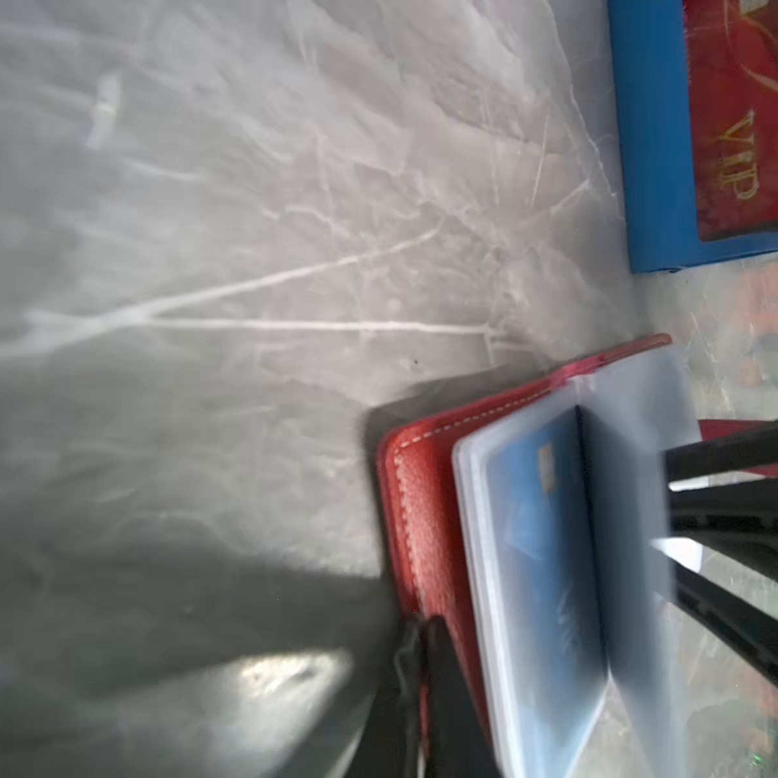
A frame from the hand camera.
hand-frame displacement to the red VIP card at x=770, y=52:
Right by 5 inches, up by 5 inches, forward by 5 inches
